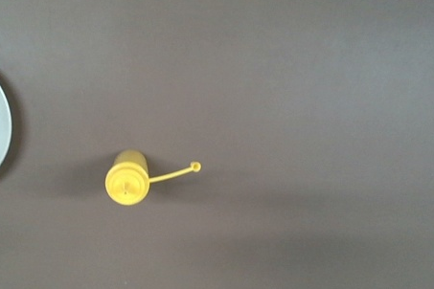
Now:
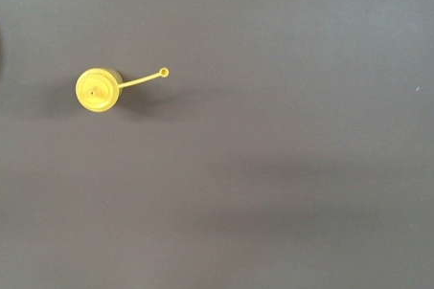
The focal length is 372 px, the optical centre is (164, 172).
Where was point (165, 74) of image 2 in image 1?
[197, 168]
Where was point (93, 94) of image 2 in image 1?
[125, 191]
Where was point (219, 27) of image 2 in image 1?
[245, 111]
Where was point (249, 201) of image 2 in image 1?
[274, 284]
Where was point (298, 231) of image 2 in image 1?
out of view
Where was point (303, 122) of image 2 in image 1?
[329, 204]
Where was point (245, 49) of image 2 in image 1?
[271, 132]
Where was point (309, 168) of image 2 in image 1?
[336, 251]
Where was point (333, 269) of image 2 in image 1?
out of view
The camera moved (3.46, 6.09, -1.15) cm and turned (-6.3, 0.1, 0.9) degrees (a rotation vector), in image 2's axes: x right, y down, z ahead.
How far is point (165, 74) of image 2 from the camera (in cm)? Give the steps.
Match in image 1: (197, 168)
Lens distortion: small
With the camera's turn undone = (197, 168) rotated by (6.3, -0.1, -0.9) degrees = (196, 126)
Disparity in y = 126 - 74 = 52 px
Pixels from centre = 126 - 172 = -46 px
Depth = (focal length * move down - pixels from centre * move ahead) / disparity = (372 * 6.09 - (-46) * (-1.15)) / 52 = (2265.48 - 52.9) / 52 = 2212.58 / 52 = 42.5 cm
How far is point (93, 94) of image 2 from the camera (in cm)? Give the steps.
Match in image 1: (125, 191)
Lens distortion: small
With the camera's turn undone = (125, 191) rotated by (6.3, -0.1, -0.9) degrees = (124, 151)
Disparity in y = 151 - 94 = 57 px
Pixels from centre = 151 - 172 = -21 px
Depth = (focal length * move down - pixels from centre * move ahead) / disparity = (372 * 6.09 - (-21) * (-1.15)) / 57 = (2265.48 - 24.15) / 57 = 2241.33 / 57 = 39.3 cm
